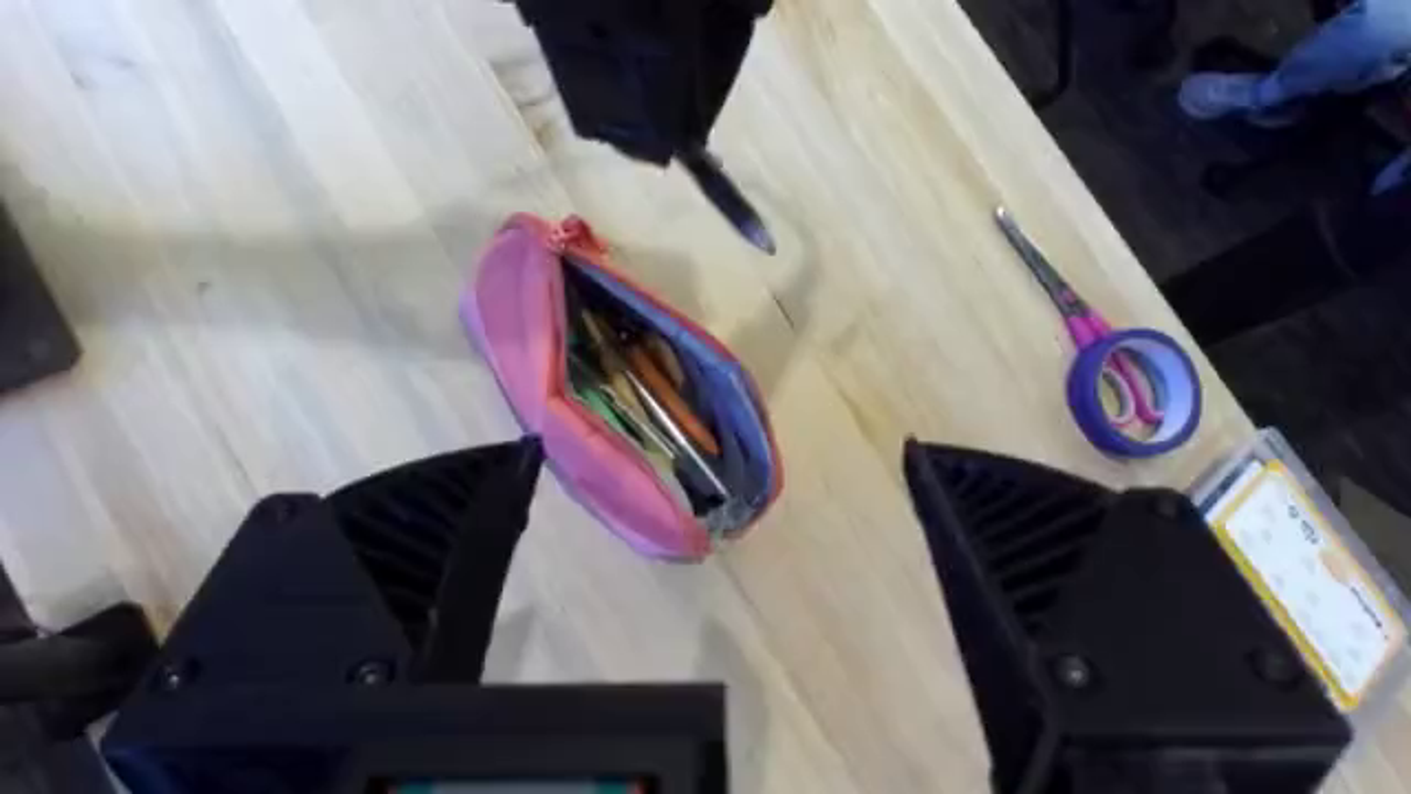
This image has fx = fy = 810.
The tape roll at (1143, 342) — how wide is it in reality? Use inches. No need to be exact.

roughly 4in

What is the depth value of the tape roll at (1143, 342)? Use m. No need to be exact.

Maybe 0.61m.

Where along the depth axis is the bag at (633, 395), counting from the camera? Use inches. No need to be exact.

19in or so.

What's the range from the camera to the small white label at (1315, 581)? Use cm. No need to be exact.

Its depth is about 59cm.

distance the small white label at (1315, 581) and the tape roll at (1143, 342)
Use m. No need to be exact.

roughly 0.21m

